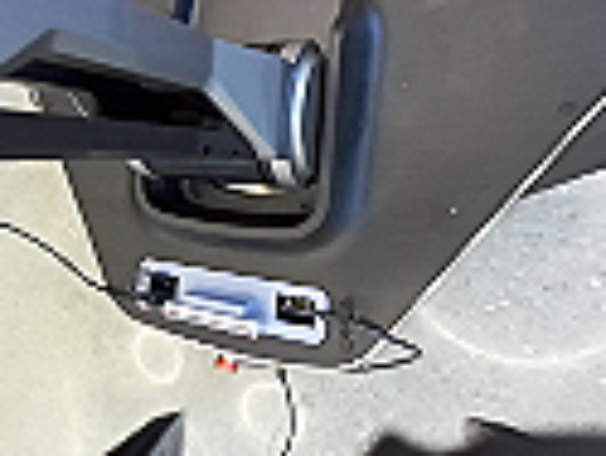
Point x=99, y=405 sits 1031 mm from the camera.
Point x=448, y=104 sits 371 mm from the camera.
Point x=545, y=196 sits 635 mm from the camera.
